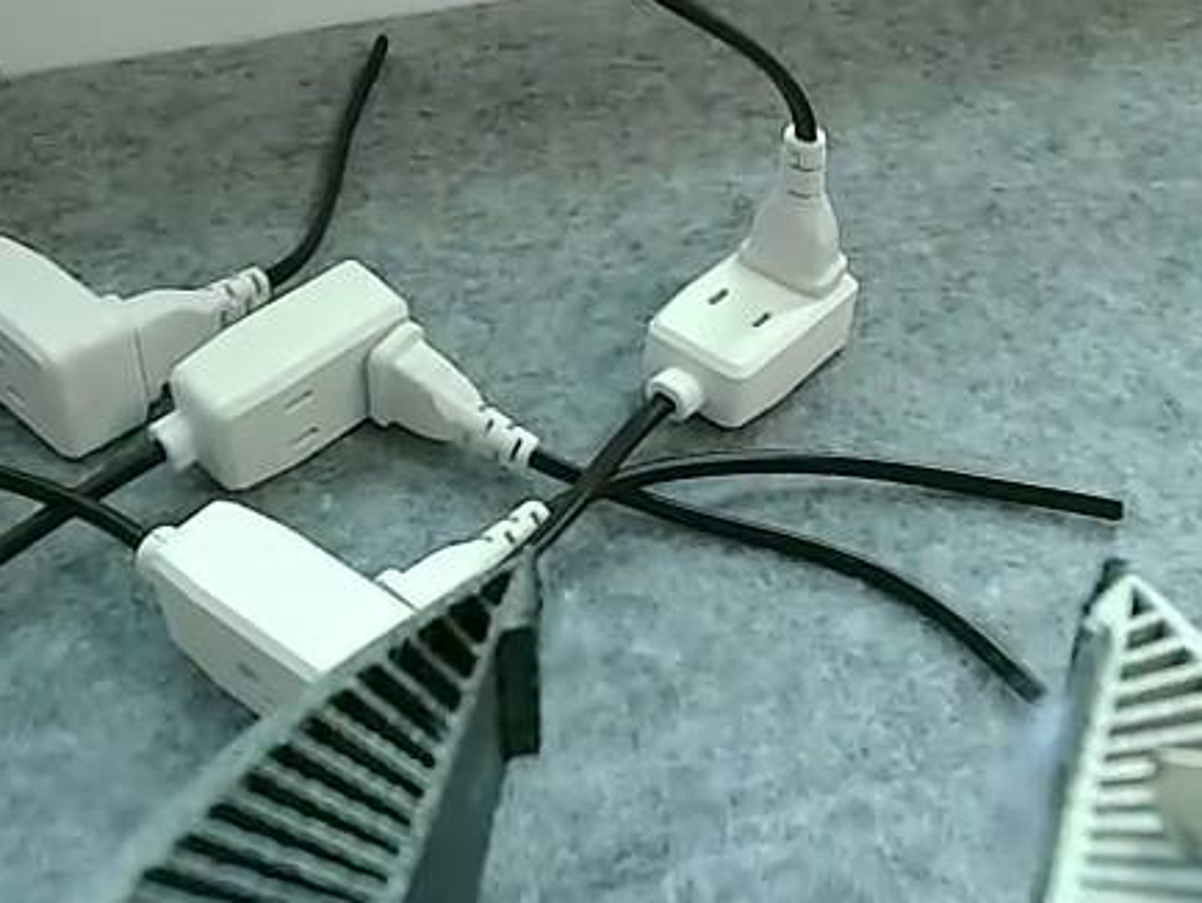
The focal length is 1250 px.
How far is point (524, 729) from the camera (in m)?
0.12
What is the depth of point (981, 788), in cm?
21.9
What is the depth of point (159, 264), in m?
0.31
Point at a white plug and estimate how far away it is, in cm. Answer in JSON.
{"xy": [765, 317], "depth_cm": 27.8}
